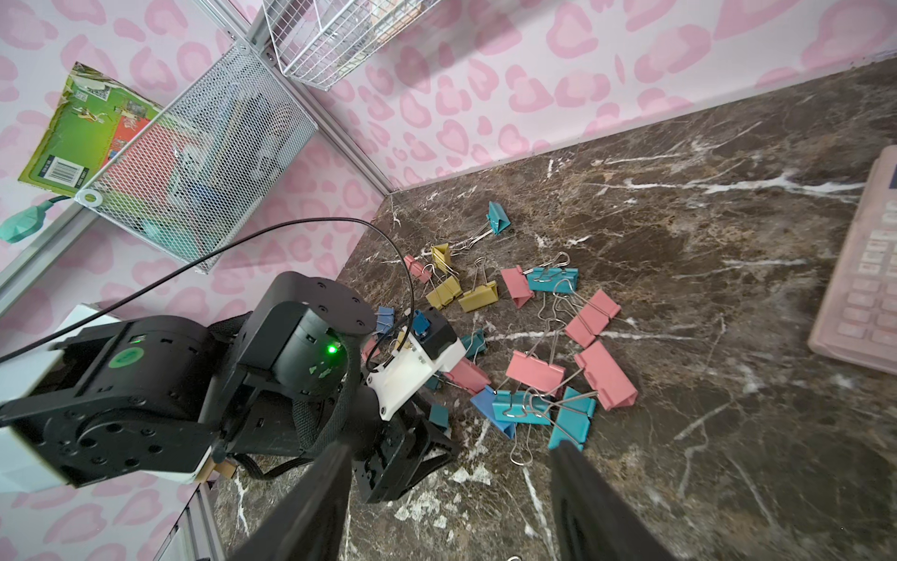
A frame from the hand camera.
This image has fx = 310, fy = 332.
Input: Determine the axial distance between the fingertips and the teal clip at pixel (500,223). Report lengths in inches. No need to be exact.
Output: Approx. 16 inches.
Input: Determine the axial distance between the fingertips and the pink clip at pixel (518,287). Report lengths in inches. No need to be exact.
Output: Approx. 11 inches.
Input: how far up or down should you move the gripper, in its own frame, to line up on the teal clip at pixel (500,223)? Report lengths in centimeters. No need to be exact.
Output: Down: 5 centimeters.
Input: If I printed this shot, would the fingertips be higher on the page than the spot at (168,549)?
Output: Yes.
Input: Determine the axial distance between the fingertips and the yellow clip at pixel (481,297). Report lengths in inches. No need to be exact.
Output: Approx. 12 inches.
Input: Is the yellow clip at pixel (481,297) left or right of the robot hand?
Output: Right.
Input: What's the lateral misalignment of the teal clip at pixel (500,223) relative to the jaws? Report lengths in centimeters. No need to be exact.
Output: Right: 8 centimeters.
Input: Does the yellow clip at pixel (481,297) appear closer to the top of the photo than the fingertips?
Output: Yes.
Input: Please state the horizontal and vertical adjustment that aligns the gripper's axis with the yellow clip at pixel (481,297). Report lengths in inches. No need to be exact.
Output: Right: 2 inches; down: 4 inches.
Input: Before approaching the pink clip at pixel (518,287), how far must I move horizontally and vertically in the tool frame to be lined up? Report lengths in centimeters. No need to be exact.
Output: Right: 9 centimeters; down: 9 centimeters.
